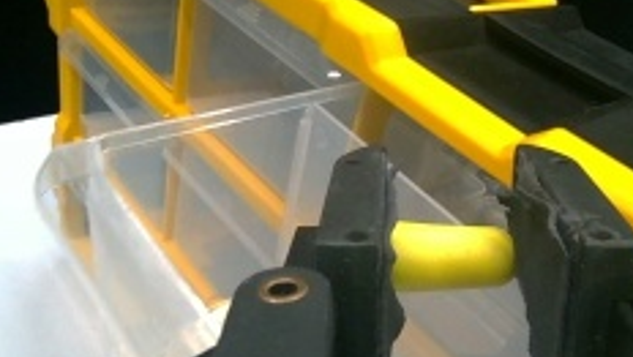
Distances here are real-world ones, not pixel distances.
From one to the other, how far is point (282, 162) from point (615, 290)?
140mm

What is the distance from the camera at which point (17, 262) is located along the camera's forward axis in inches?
19.46

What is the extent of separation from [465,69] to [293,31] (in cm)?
6.5

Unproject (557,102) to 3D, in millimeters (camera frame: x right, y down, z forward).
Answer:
(82, -26, 193)

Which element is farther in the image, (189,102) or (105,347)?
(105,347)

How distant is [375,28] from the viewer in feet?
0.63

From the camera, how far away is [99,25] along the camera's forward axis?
372 mm

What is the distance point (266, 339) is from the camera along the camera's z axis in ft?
0.20

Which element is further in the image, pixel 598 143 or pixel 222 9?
pixel 222 9

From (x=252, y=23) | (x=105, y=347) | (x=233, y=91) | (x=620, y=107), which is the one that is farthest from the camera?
(x=105, y=347)

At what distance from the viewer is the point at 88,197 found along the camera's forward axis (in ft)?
0.48

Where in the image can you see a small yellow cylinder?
(451, 254)

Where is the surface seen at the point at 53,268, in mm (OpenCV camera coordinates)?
(-201, 69, 495)

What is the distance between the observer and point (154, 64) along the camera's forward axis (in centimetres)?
33.2

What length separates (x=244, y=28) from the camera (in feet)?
0.78

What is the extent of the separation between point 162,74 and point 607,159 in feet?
0.80

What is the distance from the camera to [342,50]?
19.9 centimetres

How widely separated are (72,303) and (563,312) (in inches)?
18.03
